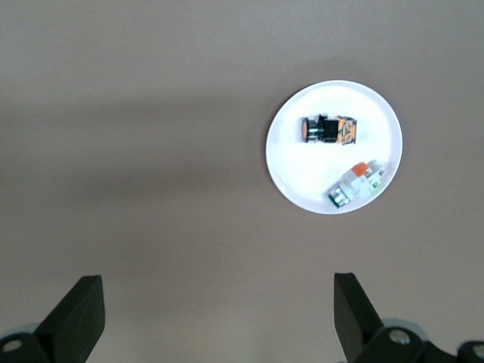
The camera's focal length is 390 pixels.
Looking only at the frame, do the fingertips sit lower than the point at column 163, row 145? Yes.
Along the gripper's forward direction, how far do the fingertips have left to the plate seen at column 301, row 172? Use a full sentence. The remaining forward travel before the fingers are even with the plate seen at column 301, row 172 is 38.2 cm.
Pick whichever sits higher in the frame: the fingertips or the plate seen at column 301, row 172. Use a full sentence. In the frame, the plate seen at column 301, row 172 appears higher than the fingertips.
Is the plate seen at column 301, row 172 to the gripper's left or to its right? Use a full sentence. Compared with the jaws, the plate seen at column 301, row 172 is off to the right.
